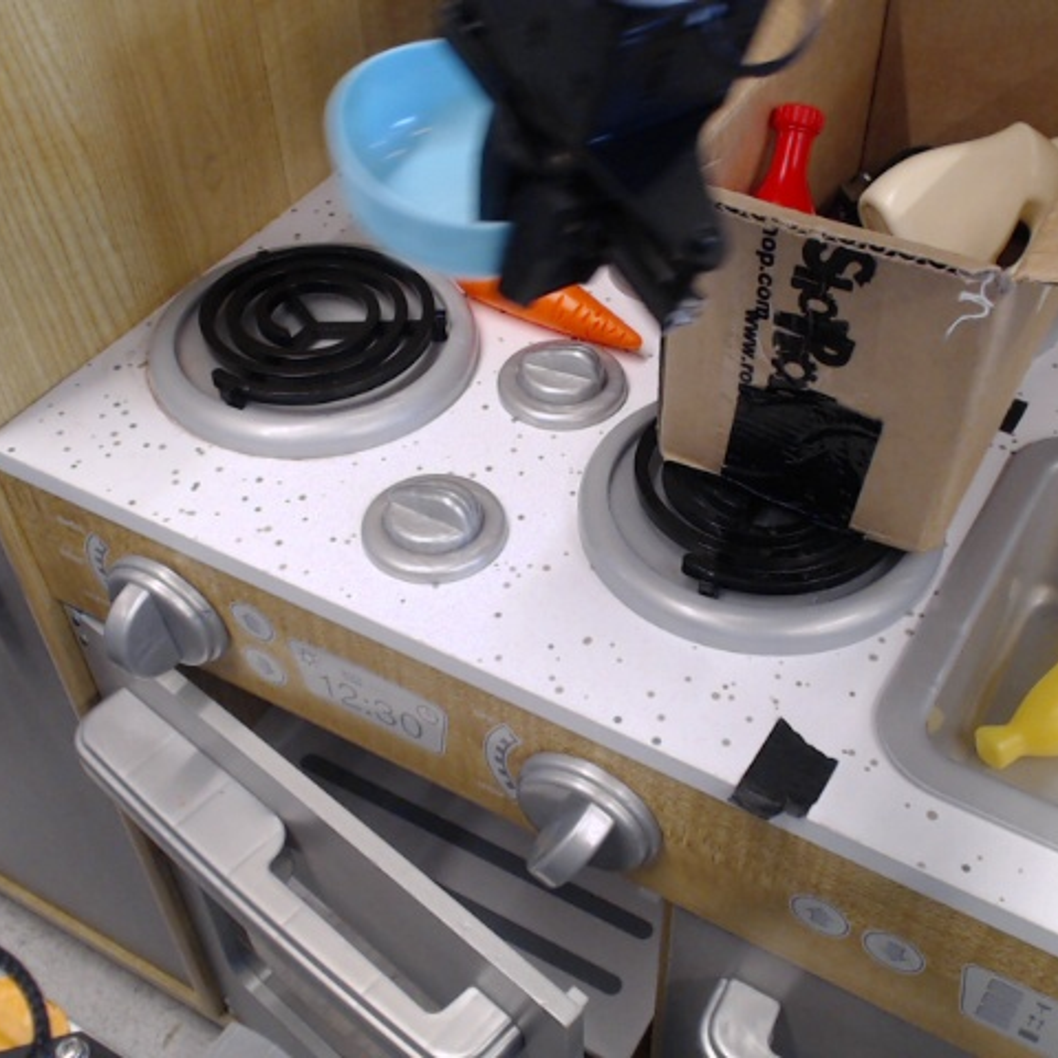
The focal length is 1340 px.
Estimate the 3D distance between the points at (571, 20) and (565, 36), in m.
0.005
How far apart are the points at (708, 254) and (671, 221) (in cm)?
1.1
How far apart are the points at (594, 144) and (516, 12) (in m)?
0.041
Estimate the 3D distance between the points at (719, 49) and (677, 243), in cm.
4.5
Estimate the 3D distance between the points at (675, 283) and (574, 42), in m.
0.056
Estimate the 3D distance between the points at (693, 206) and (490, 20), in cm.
6.4
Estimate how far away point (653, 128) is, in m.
0.304
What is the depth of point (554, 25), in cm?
28.2
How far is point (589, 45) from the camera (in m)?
0.276
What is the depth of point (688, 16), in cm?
26.4
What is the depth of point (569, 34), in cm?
28.0
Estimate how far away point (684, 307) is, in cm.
30.8
